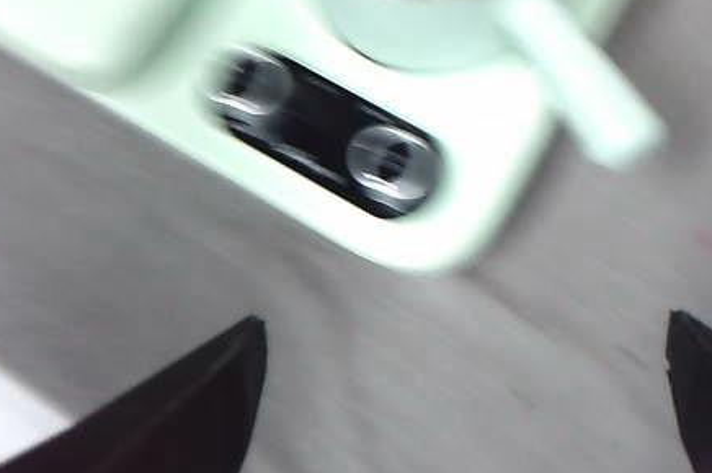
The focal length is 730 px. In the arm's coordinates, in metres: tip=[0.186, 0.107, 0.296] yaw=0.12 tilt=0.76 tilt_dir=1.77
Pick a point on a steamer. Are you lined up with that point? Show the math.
Steamer: at (422, 2)
Spot straight below the gripper: (501, 423)
Gap right in the picture ≈ -0.029 m
Gap up in the picture ≈ 0.160 m
Picture right, in the arm's axes = (cos(yaw), sin(yaw)) = (cos(0.12), sin(0.12)) = (0.993, 0.120)
Picture up, in the arm's axes = (-sin(yaw), cos(yaw)) = (-0.120, 0.993)
Move = gap right × picture right + gap up × picture up = -0.029 × (0.993, 0.120) + 0.160 × (-0.120, 0.993) = (-0.048, 0.155) m
Goal = tip + move = (0.186, 0.107) + (-0.048, 0.155) = (0.138, 0.262) m
Distance to move = √((-0.048)² + 0.155²) = 0.162 m
Lined up (within 0.02 m)? 0.162 ≥ 0.02, so no
